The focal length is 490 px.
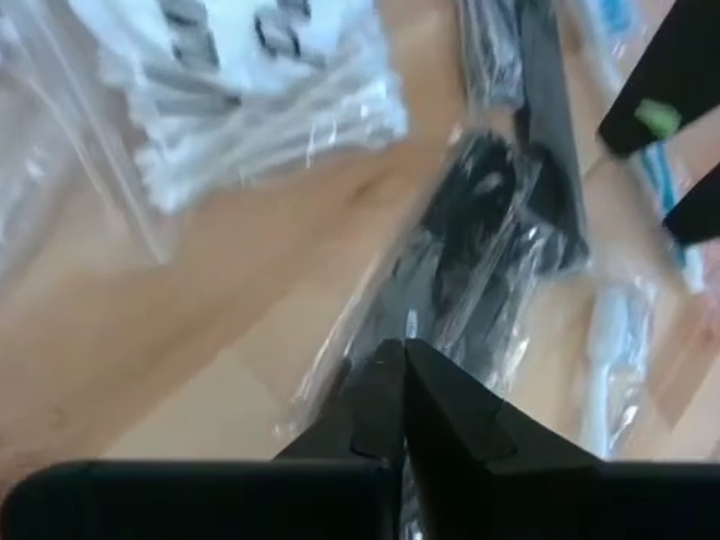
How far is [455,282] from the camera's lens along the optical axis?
17.1 cm

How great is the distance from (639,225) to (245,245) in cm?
18.3

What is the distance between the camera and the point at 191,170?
0.384ft

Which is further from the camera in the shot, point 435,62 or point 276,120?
point 435,62

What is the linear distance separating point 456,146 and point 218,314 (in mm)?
100

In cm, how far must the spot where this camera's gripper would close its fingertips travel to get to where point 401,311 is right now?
5.1

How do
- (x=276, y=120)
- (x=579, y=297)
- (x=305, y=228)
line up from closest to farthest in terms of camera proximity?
(x=276, y=120) < (x=305, y=228) < (x=579, y=297)

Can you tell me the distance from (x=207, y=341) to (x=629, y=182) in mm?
195

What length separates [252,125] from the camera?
0.118 m

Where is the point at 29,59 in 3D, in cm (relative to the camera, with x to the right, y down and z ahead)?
(-7.2, -4.6, 10.5)

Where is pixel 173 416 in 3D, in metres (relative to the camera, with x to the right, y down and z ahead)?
(-0.049, 0.038, 0.127)

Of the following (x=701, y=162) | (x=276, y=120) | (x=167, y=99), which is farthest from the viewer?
(x=701, y=162)

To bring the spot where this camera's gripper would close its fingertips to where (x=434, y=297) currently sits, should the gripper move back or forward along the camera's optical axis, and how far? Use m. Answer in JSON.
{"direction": "forward", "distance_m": 0.057}

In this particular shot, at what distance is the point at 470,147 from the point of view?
0.176 m

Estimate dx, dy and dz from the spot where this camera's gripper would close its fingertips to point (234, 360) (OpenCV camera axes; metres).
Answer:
(-0.046, 0.005, 0.026)

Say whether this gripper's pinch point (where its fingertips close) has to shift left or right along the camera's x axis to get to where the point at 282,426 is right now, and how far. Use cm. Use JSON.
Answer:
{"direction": "left", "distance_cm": 3.4}

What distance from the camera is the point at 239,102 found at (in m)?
0.110

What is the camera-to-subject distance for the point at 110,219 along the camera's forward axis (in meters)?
0.119

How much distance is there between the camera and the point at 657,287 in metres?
0.228

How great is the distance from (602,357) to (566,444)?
0.159 m

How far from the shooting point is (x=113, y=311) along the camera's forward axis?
0.398 ft

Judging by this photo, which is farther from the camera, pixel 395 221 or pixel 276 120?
pixel 395 221

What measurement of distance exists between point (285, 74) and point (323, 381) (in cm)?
8.7

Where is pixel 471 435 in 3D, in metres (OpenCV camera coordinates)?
(0.015, 0.022, 0.063)

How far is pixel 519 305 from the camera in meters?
0.185

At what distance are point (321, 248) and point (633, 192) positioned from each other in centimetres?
15.8
